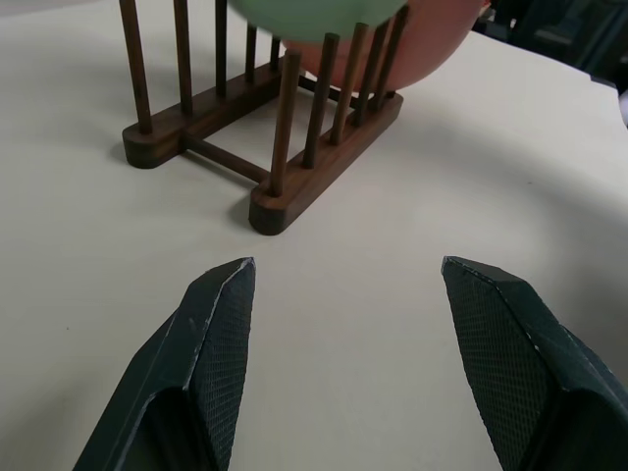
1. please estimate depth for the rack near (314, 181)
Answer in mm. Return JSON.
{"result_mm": 233}
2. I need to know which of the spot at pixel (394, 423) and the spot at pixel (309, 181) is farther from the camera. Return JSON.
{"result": "spot at pixel (309, 181)"}
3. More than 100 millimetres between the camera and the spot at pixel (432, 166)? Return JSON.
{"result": true}
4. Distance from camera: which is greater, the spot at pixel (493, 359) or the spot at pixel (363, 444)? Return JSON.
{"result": "spot at pixel (363, 444)"}
